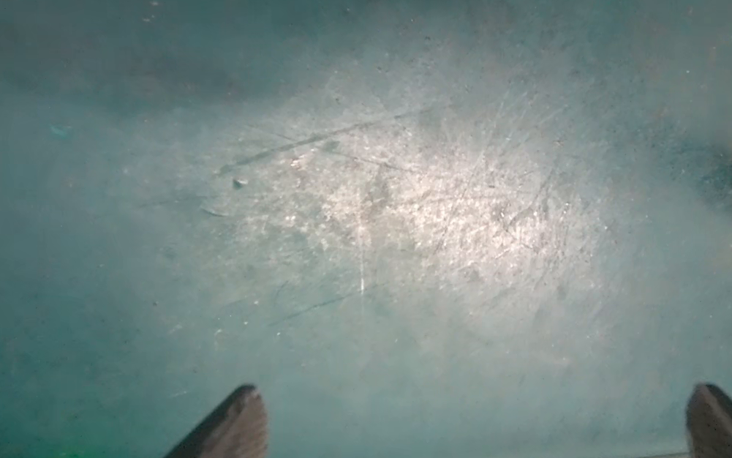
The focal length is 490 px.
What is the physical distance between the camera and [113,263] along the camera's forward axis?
18.1 cm

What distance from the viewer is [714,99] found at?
177mm

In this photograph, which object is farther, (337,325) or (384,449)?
(384,449)

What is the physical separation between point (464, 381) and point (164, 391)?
11.4 cm

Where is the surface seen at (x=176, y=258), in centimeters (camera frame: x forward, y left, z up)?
(18.2, 5.9, -0.7)

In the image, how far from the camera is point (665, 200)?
0.642ft

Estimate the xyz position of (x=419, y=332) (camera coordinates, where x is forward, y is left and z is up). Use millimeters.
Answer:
(208, -23, -38)

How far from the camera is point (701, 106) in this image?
17.8cm

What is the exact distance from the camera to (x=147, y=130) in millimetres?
163

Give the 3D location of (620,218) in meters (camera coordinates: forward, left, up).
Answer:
(0.197, -0.110, 0.003)

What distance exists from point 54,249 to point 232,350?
0.063 m

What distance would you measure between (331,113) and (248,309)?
0.239ft

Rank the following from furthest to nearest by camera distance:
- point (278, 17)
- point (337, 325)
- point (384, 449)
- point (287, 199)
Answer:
point (384, 449), point (337, 325), point (287, 199), point (278, 17)

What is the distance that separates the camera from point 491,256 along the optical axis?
0.646ft

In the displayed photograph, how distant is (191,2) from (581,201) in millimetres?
153

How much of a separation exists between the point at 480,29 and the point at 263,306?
12.0 centimetres

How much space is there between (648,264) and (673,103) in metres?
0.072

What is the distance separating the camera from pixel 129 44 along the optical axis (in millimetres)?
152

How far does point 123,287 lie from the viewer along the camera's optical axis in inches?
7.26

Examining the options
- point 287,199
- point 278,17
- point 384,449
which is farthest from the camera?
point 384,449

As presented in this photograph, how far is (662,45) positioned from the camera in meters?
0.165

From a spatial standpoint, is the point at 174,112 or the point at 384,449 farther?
the point at 384,449

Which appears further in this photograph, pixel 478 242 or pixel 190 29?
pixel 478 242
